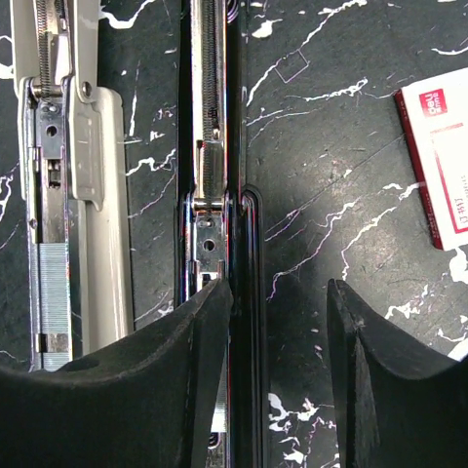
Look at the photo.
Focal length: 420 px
lateral delta fingertips to the red label at <433, 102>
Report lengths in cm.
6.2 centimetres to the right

Determine if the end effector, advanced 3 centimetres along its pointing direction, would still be short of the red label at <433, 102>.
Yes

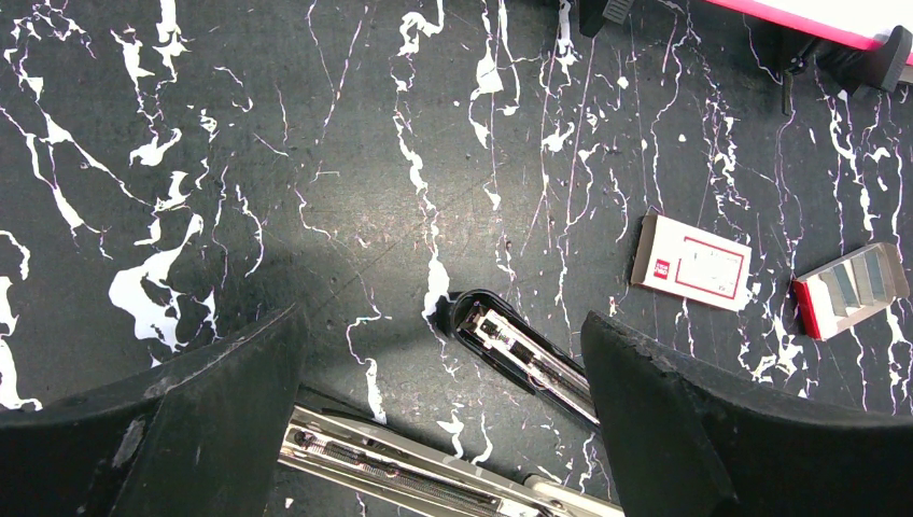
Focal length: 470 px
lateral delta fingertips to the red label
Report lengths in cm.
11.7 centimetres to the right

Determine if the end effector, advanced 18 centimetres along its pointing direction, would still be short of the red label.
No

